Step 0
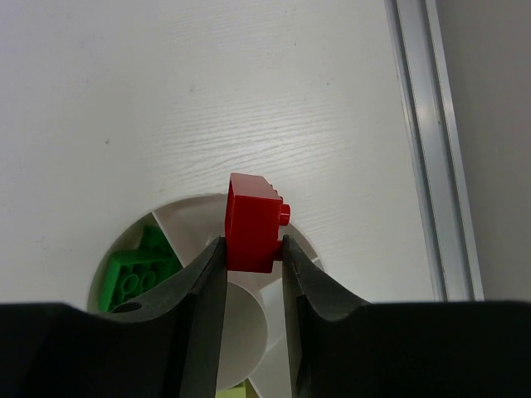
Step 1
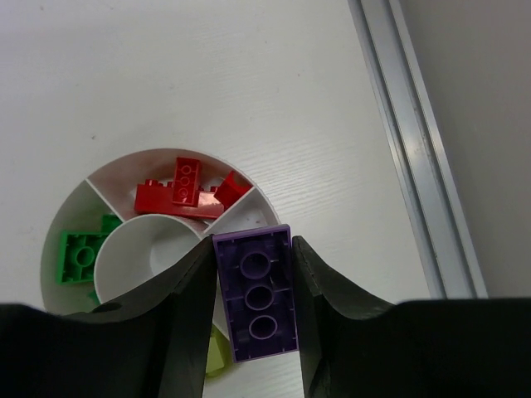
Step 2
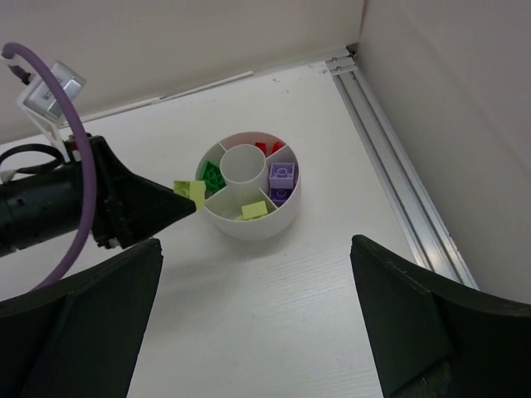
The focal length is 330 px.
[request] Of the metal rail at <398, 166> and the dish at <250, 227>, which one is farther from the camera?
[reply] metal rail
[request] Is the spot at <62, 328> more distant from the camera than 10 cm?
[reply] no
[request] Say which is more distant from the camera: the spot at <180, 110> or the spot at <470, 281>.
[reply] spot at <180, 110>
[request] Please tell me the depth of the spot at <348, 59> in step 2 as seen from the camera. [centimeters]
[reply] 69.2
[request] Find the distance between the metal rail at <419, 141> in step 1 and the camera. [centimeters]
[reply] 32.0
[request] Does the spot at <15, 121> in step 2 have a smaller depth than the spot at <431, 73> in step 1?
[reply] no
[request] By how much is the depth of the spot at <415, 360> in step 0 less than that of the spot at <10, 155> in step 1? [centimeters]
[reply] 25.7
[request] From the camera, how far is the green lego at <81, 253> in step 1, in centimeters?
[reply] 20.1
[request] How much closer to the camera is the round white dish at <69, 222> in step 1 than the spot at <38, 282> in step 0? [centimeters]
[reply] 7.5
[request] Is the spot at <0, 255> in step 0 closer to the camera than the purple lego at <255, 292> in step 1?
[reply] no
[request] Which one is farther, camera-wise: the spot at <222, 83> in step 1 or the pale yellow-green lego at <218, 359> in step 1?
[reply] spot at <222, 83> in step 1
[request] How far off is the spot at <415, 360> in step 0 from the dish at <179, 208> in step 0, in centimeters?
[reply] 17.7
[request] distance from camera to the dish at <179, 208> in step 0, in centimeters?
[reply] 19.5
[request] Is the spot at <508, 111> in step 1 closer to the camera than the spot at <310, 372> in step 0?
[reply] no
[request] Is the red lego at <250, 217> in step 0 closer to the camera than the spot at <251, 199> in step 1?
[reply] yes
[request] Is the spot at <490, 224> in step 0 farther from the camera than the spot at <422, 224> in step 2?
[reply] no
